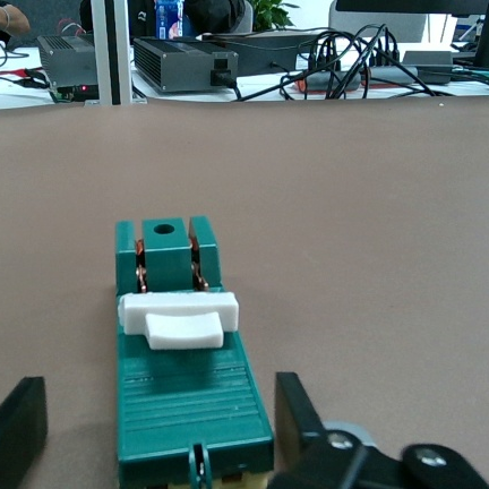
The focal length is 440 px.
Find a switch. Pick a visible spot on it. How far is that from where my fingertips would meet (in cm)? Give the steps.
Where the fingertips would meet: at (161, 387), depth ≈ 16.4 cm
Switch: at (182, 380), depth ≈ 13.0 cm
Forward = object depth - fingertip depth = 13.0 - 16.4 = -3.4 cm
Right of the fingertips ≈ 0.8 cm
Down from the fingertips ≈ -1.5 cm
Total distance = sqrt(forward^2 + right^2 + down^2) = sqrt((-3.4)^2 + 0.8^2 + (-1.5)^2) = 3.8 cm
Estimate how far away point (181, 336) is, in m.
0.127
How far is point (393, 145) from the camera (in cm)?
42.4
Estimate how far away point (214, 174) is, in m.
0.354
